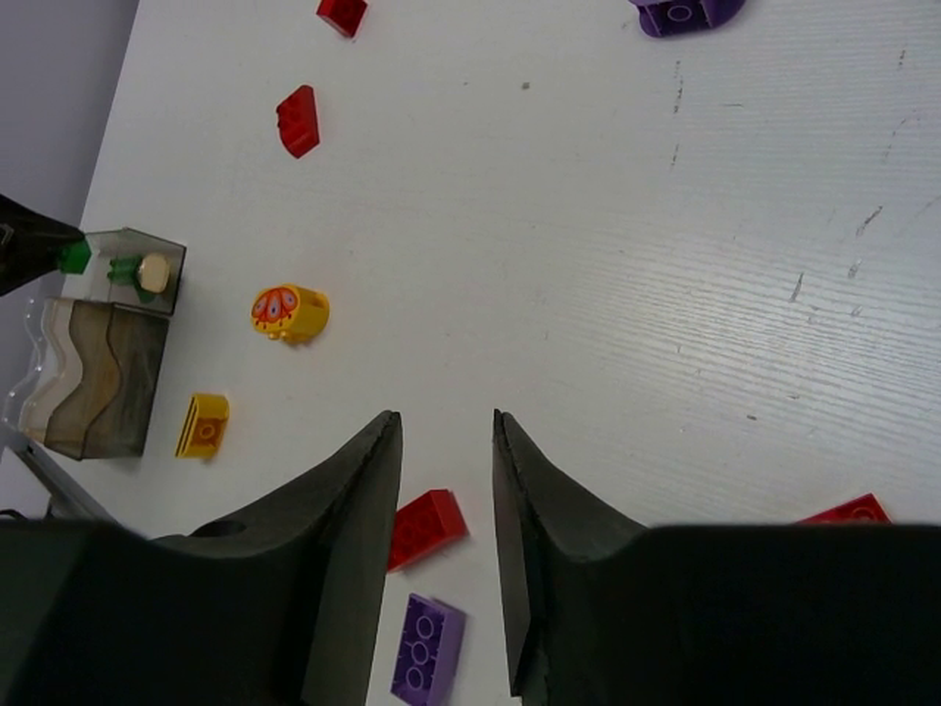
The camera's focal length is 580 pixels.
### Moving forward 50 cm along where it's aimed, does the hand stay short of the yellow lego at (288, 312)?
No

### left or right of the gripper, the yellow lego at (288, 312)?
Easy: left.

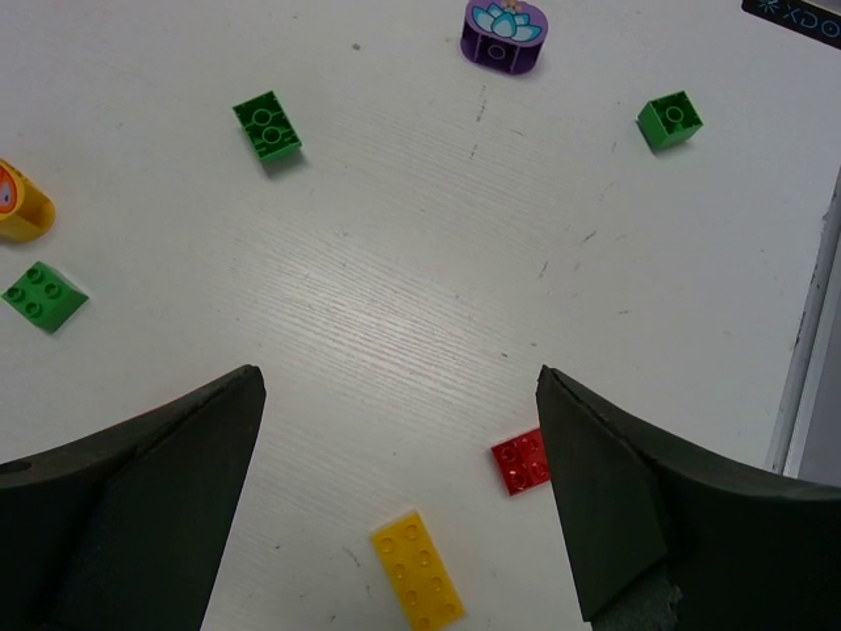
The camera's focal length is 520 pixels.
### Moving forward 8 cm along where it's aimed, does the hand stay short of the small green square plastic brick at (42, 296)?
Yes

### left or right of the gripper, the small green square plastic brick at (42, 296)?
Easy: left.

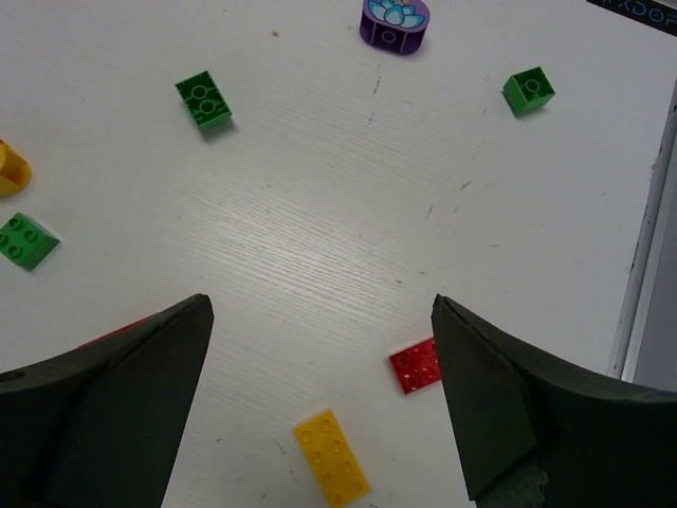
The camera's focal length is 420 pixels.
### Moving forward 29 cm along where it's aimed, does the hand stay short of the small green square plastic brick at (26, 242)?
No

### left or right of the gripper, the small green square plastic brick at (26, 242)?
Easy: left.

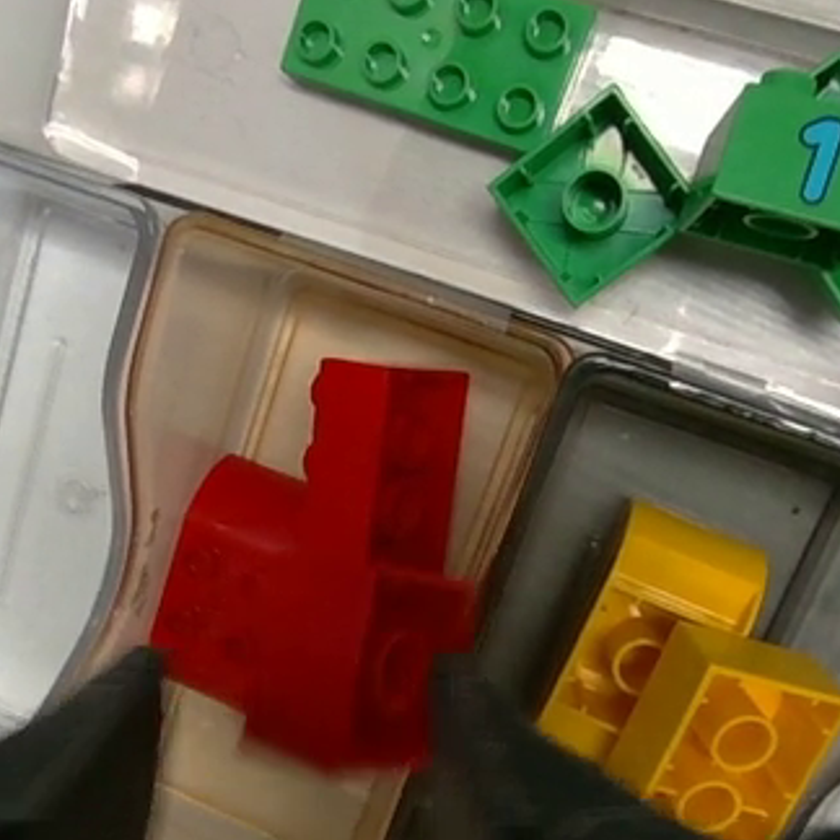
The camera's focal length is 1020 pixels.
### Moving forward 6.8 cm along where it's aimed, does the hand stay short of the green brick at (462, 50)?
Yes

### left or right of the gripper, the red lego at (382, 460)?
Easy: right.

